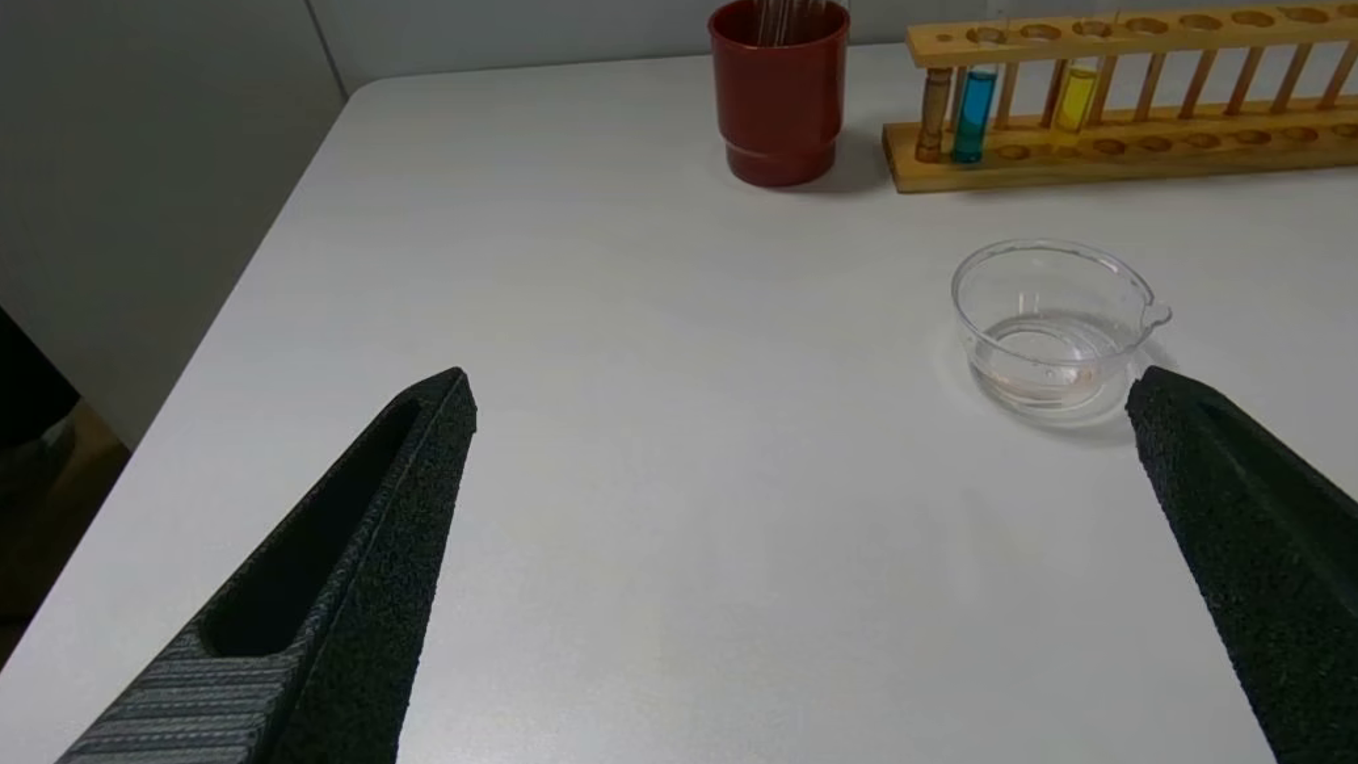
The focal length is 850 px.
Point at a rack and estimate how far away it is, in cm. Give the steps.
Location: (936, 143)
Edges: (1231, 10), (1241, 171)
Size in the image = sqrt((1241 - 1231)^2 + (171 - 10)^2) = 161 px
Actual size: about 9.0 cm
Distance from the camera = focal length * actual size / size in the image = 850 * 9.0 / 161 = 47.5 cm
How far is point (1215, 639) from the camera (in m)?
0.30
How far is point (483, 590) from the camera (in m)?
0.33
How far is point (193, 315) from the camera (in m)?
0.88
